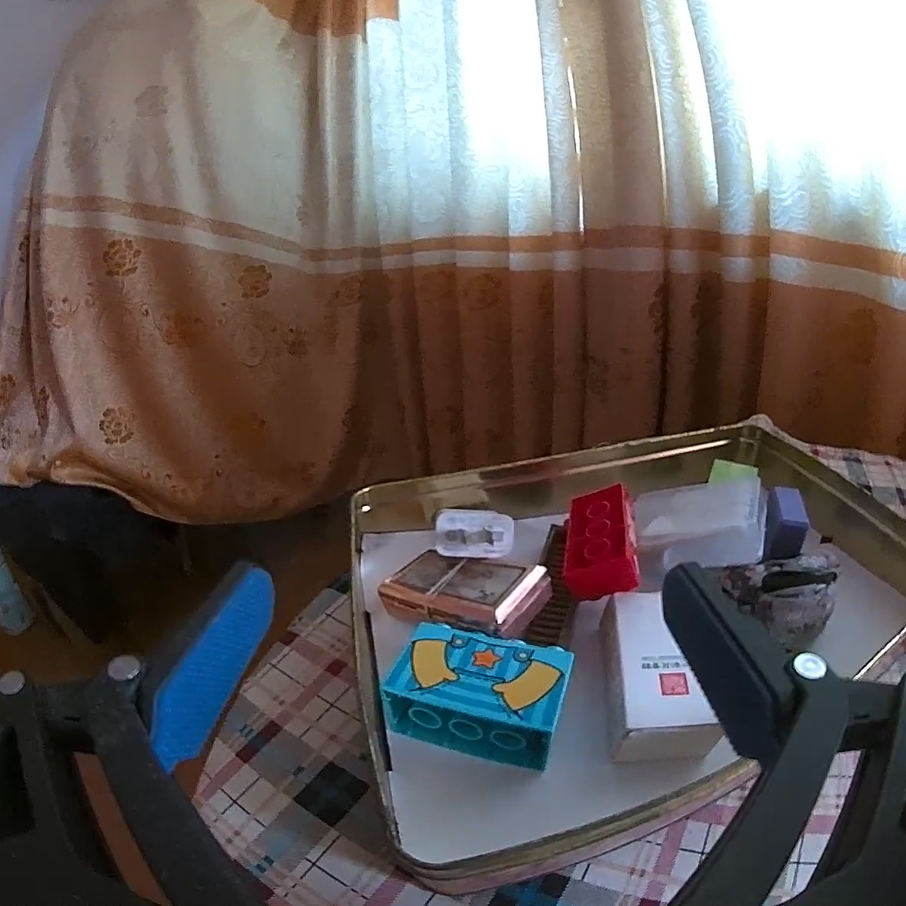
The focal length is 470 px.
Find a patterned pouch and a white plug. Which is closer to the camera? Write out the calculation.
Patterned pouch: pixel (787, 599), depth ~ 16.6 cm
White plug: pixel (476, 531), depth ~ 22.1 cm
Comparison: 16.6 < 22.1
Answer: patterned pouch
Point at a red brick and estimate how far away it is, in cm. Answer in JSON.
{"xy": [603, 541], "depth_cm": 20.8}
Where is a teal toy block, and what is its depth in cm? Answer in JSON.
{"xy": [476, 695], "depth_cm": 14.3}
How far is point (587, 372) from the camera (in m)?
0.759
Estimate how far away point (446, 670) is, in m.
0.155
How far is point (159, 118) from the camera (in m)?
0.628
